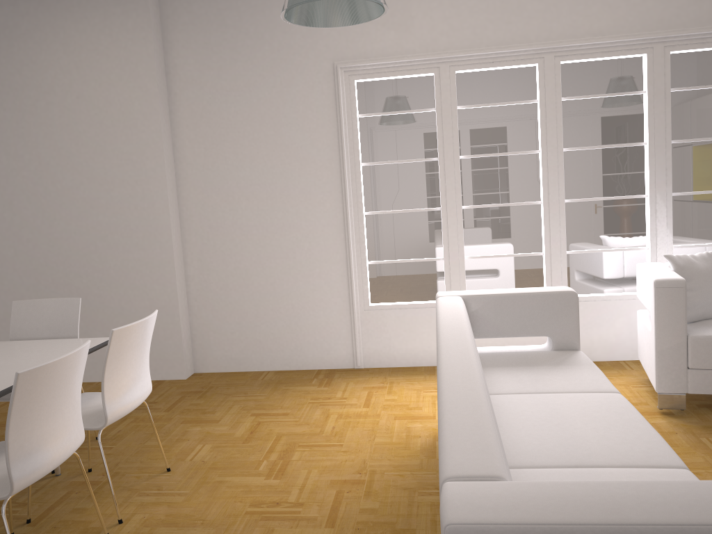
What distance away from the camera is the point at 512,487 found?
1.29 metres

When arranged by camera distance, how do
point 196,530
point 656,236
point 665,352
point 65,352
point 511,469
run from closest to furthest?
point 511,469 → point 196,530 → point 65,352 → point 665,352 → point 656,236

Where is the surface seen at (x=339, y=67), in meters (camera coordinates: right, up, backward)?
(-0.13, 1.49, -4.93)

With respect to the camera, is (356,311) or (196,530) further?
(356,311)

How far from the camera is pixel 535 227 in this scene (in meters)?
4.95

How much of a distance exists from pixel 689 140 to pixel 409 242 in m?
2.29

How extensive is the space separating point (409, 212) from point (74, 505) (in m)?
3.14

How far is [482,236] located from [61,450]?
3.48 metres

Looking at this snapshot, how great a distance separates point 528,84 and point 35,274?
14.4ft

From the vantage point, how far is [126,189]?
16.7 ft

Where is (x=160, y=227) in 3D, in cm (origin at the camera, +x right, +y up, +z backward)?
(-162, 22, -510)

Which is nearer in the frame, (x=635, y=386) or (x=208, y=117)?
(x=635, y=386)

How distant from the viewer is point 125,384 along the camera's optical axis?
3.05 m

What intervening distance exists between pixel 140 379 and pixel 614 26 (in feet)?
13.6

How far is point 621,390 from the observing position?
168 inches

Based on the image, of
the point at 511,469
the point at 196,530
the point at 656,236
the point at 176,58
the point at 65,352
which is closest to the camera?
the point at 511,469

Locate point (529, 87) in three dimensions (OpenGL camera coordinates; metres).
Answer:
(1.36, 1.30, -4.84)

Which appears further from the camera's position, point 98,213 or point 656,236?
point 98,213

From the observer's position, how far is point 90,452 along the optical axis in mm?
3495

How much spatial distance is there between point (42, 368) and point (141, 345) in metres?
0.86

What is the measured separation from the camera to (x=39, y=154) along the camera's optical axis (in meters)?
5.16

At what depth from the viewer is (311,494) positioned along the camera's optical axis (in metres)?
3.08

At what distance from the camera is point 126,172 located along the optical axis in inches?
200
